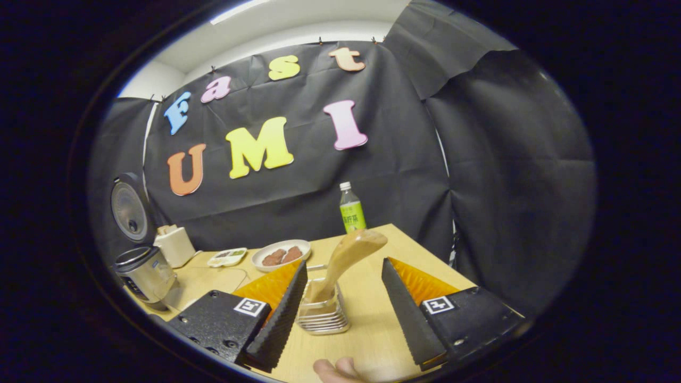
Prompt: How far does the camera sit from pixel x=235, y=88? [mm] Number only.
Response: 705

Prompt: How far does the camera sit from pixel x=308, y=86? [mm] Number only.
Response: 790

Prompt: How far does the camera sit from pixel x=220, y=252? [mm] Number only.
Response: 583

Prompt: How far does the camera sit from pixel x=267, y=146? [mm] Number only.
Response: 810

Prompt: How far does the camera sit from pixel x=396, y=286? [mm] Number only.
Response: 103

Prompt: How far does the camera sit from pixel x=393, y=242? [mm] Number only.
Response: 479

